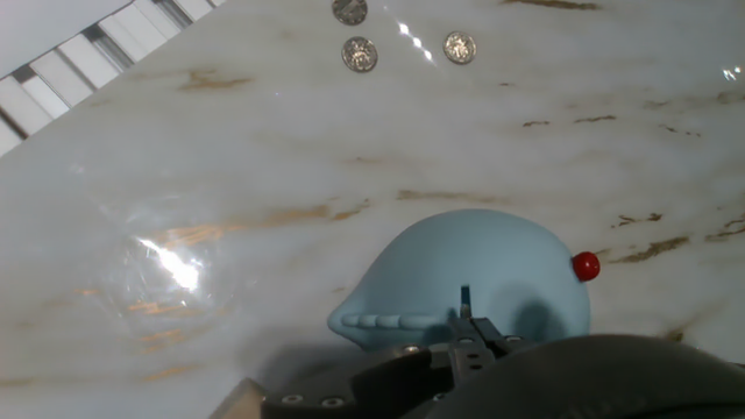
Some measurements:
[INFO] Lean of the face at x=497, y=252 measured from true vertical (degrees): 56
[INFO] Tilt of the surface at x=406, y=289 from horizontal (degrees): 71
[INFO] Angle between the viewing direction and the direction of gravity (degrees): 19
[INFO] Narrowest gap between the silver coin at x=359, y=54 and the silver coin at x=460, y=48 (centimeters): 5.1
